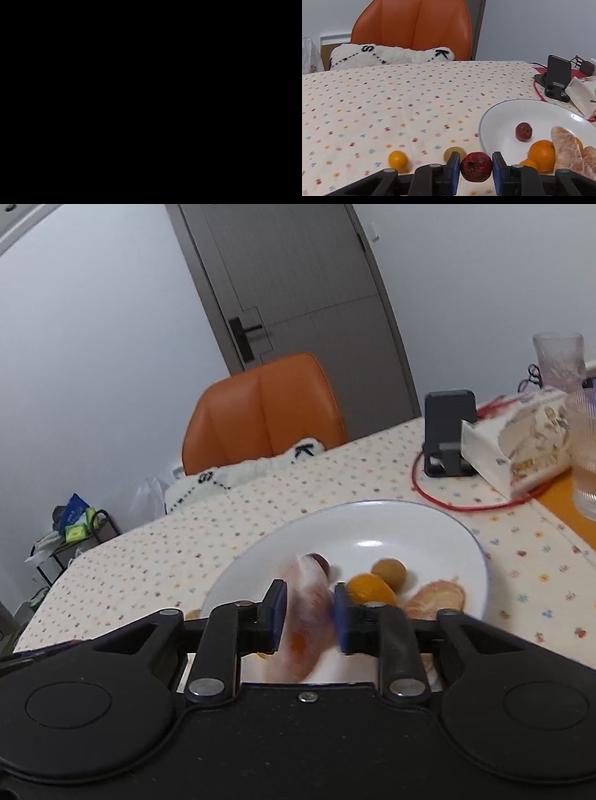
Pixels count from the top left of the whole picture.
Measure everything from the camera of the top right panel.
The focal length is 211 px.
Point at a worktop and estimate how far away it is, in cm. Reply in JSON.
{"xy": [338, 110], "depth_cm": 28.9}
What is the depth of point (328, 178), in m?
0.186
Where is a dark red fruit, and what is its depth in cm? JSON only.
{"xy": [475, 167], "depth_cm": 13.4}
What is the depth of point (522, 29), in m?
1.319
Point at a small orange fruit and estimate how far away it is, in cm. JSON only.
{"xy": [397, 160], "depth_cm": 21.7}
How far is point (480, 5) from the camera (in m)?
1.684
